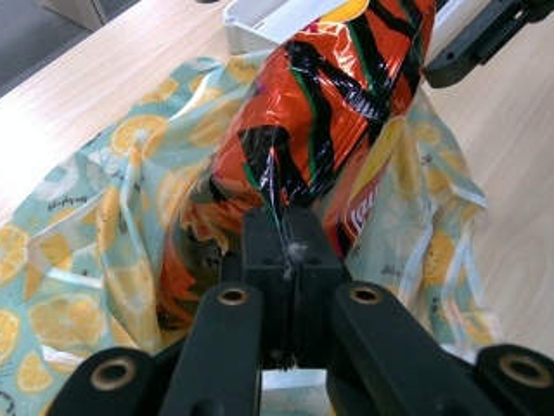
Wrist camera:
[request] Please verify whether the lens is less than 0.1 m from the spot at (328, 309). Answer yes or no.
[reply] Yes.
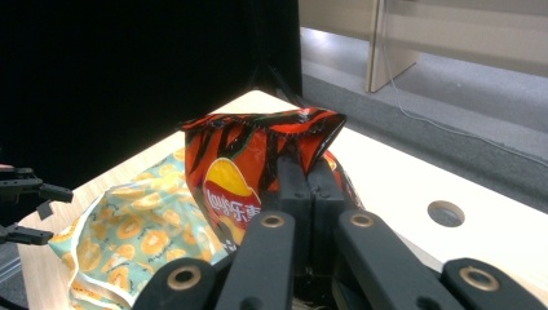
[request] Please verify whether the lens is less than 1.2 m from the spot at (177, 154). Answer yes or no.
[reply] Yes.
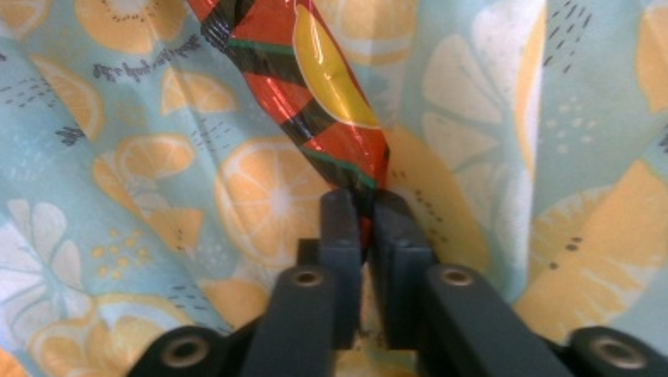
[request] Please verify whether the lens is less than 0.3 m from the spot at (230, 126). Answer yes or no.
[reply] Yes.
